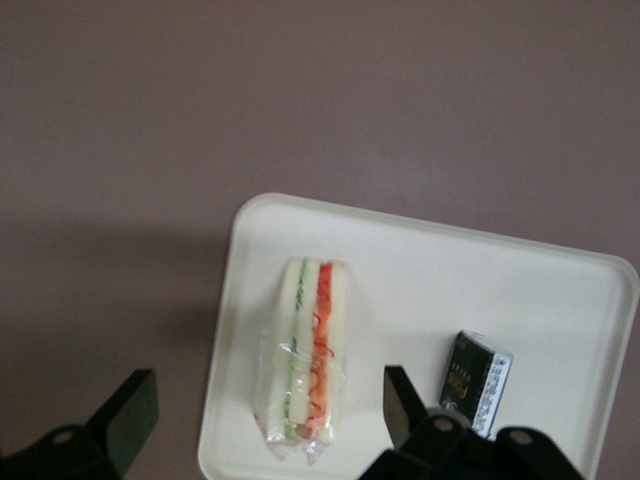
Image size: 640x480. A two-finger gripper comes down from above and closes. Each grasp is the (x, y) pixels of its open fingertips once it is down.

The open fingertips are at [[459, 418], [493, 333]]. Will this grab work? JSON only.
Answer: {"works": true}

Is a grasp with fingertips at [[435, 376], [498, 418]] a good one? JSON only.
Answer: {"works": true}

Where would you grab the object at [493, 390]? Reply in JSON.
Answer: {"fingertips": [[452, 416], [493, 333]]}

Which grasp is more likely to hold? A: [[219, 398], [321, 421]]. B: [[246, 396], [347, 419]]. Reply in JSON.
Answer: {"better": "B", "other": "finger_hits_object"}

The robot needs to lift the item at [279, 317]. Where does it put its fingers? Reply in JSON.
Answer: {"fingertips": [[245, 392], [353, 412]]}

